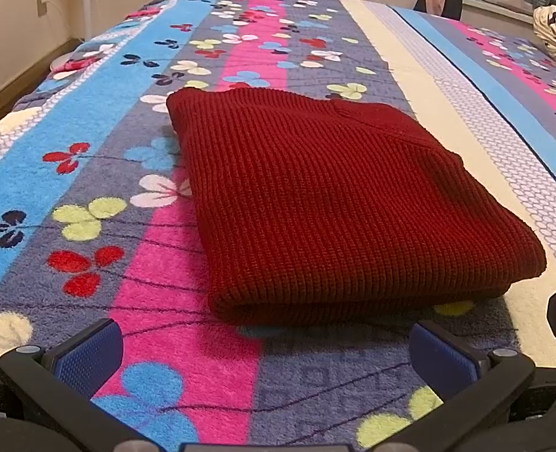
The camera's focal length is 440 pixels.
Tell me the distance from the viewpoint to the flowered bedspread at (43, 200). Give it in centimeters. Reply in plain English.
Close to 40 cm.
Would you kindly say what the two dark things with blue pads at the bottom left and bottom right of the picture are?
They are the fingers of a gripper.
Less than 200 cm from the camera: is that where the surface at (534, 84) is? Write 1 for yes and 0 for no.
1
Tell me how far into the scene the dark red knit sweater at (341, 200) sits, measured from the camera. Give it in centimeters. Reply in plain English.
Estimated at 32 cm.
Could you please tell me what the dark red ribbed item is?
A folded knit garment
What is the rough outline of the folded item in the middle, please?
Roughly four-sided
What distance is the surface at (263, 23) from the camera at (centimeters)? Reply in plain English.
Around 105 cm.
